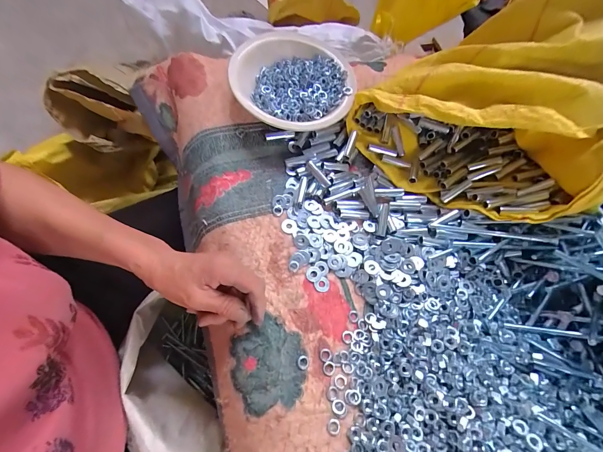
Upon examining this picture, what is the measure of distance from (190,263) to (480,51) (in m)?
0.434

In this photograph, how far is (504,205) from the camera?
372mm

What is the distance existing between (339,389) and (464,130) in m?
0.368

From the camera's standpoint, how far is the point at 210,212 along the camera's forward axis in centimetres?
37.6

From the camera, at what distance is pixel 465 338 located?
0.334 m

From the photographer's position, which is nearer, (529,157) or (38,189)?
(38,189)

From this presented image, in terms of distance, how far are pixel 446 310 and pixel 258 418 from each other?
23.4cm

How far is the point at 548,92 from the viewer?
365 mm

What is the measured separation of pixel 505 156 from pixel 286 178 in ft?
0.965

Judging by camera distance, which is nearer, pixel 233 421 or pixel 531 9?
pixel 233 421

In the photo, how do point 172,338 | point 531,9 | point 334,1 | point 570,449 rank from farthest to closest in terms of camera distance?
point 334,1
point 172,338
point 531,9
point 570,449

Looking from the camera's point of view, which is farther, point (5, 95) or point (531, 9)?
point (5, 95)

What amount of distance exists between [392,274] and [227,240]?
20.3 centimetres

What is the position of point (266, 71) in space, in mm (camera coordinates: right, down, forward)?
(-49, -217, 424)

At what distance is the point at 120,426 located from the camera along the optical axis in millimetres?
333

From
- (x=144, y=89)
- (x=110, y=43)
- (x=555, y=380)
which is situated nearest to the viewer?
(x=555, y=380)

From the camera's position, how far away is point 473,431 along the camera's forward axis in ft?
0.958

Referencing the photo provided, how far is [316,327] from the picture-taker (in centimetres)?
34.4

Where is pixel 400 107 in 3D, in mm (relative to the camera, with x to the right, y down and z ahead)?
(125, -150, 381)

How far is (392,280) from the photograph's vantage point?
0.362m

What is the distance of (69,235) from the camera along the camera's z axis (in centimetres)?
31.1

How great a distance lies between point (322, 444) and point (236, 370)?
111 millimetres

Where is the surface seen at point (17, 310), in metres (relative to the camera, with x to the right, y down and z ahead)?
(-0.208, 0.062, 0.221)
